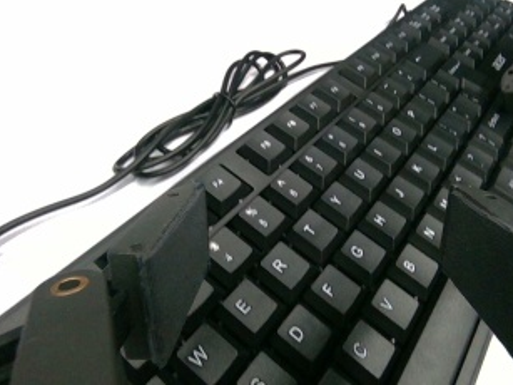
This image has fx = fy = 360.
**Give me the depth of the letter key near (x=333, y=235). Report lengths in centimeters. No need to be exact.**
14 cm

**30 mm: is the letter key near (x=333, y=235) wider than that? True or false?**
false

